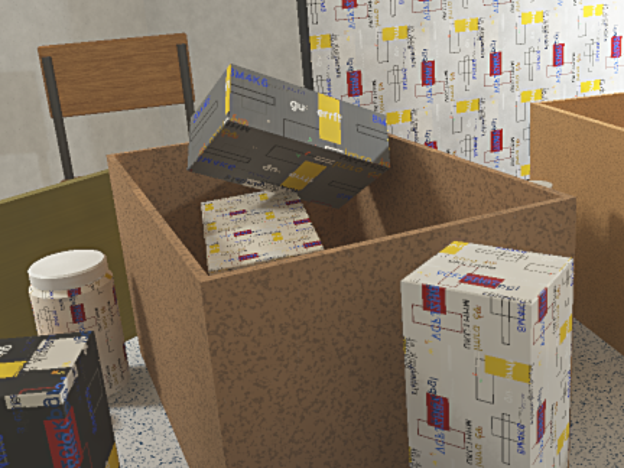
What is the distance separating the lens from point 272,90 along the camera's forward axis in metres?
0.66

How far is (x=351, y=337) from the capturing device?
463 millimetres

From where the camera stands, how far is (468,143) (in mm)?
972

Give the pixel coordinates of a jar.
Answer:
(80, 306)

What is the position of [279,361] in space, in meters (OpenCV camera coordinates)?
(-0.019, 0.076, 0.449)

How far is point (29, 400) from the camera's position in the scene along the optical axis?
37.1cm

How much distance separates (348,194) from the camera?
2.434 feet

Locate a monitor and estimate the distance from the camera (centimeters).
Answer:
[488, 13], 93.0 centimeters

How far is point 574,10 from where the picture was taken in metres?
0.98

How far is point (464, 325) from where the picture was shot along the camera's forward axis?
0.38 metres

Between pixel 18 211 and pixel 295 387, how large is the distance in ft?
2.47

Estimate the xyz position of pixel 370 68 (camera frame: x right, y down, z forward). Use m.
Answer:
(0.070, -0.197, 0.888)

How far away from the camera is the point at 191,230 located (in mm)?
800

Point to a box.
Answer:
(286, 139)

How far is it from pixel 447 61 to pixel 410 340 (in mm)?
597
